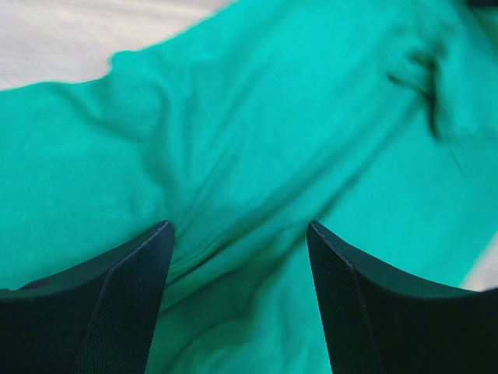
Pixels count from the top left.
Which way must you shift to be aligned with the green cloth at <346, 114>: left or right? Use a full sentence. The green cloth at <346, 114> is positioned to the gripper's right.
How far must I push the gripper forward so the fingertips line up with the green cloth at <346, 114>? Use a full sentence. Moving straight along its axis, the tool tip reaches the level of the green cloth at <346, 114> after 0.085 m.
